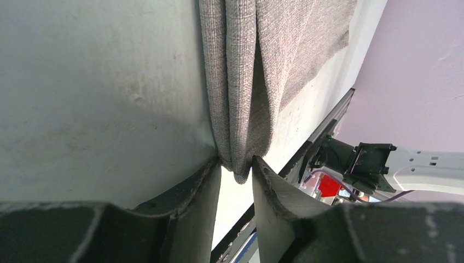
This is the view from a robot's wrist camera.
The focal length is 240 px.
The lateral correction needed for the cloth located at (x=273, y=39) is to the right.
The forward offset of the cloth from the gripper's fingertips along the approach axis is 2.5 centimeters.
